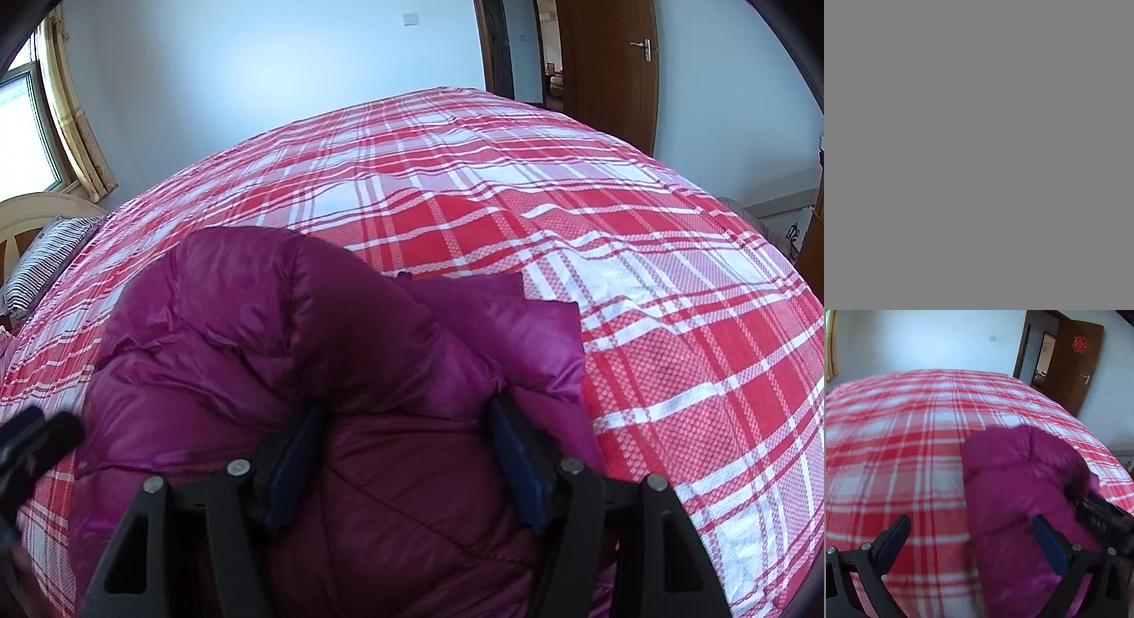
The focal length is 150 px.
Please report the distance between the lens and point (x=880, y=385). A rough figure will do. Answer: Approximately 55 cm
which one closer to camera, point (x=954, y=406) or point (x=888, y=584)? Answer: Point (x=888, y=584)
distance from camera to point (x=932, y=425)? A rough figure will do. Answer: Approximately 29 cm
